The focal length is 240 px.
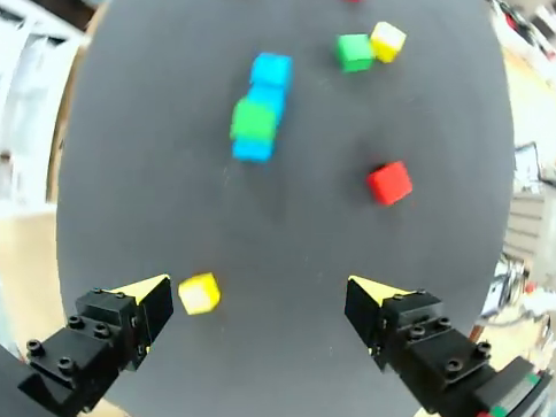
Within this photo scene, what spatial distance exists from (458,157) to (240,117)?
0.831 feet

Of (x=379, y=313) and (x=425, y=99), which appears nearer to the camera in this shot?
(x=379, y=313)

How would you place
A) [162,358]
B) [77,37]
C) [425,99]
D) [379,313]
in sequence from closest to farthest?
1. [379,313]
2. [425,99]
3. [162,358]
4. [77,37]

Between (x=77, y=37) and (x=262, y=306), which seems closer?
(x=262, y=306)

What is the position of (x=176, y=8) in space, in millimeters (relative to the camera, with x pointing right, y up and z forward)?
(-136, 277, 227)

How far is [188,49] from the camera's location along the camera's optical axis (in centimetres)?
23.4

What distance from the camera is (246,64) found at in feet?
0.763

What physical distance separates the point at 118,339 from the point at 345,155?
236mm

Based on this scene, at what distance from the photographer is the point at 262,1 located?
221 millimetres

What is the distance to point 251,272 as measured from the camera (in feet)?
0.834

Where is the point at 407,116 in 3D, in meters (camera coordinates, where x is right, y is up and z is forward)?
(0.146, 0.098, 0.227)

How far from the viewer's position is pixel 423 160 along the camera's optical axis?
230 mm

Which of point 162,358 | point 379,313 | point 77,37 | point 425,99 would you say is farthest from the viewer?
point 77,37

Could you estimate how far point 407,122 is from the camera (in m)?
0.228

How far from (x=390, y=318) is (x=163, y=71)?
0.319 meters

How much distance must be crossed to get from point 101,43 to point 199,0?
176mm

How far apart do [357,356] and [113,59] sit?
53.0 cm

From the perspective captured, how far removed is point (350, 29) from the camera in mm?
219

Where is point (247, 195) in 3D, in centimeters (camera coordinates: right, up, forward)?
(-3.1, 1.3, 24.7)

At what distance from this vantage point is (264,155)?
0.215 m

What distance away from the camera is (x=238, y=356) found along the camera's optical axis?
0.873 feet

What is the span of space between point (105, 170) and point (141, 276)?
0.147m
